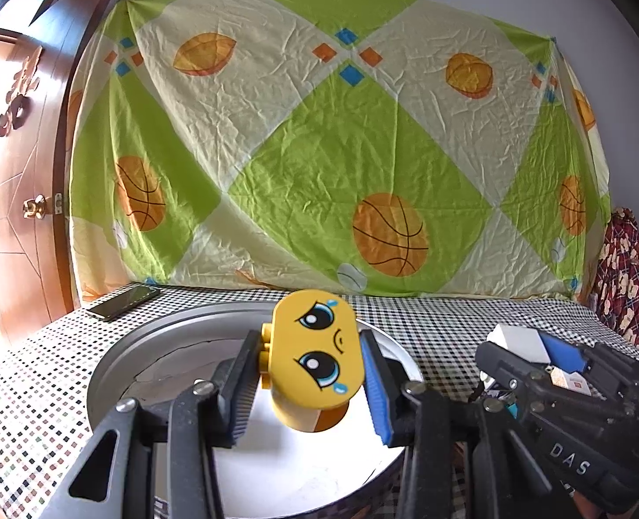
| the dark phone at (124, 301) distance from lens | 16 inches |
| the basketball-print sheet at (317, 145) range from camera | 17 inches |
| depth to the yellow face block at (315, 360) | 4 inches |
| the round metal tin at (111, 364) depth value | 7 inches |
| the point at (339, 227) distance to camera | 19 inches |
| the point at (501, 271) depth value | 20 inches |
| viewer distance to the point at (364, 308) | 19 inches |
